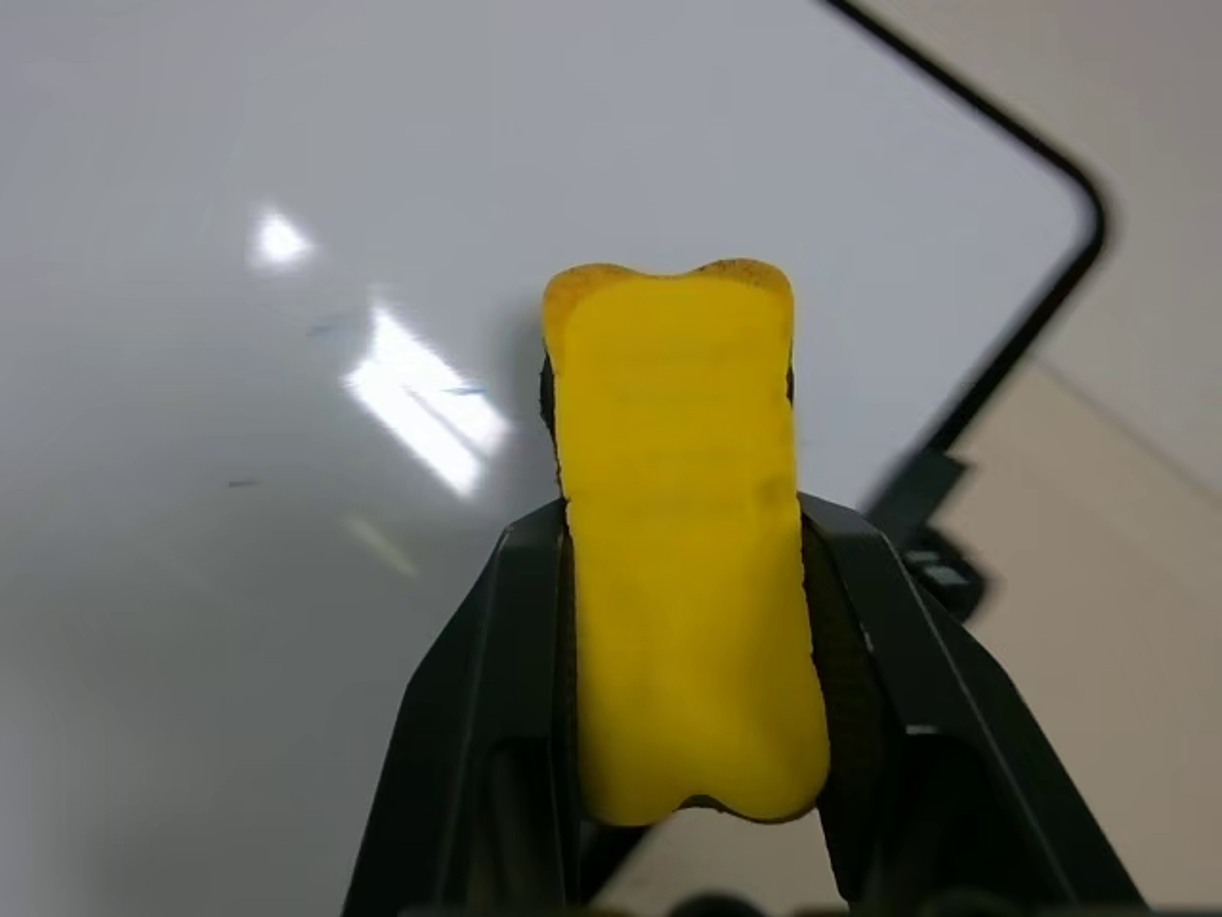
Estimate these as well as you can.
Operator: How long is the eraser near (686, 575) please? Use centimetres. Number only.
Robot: 6.3
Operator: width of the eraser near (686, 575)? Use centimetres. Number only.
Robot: 2.5
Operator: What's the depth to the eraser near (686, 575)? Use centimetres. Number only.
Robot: 8.1
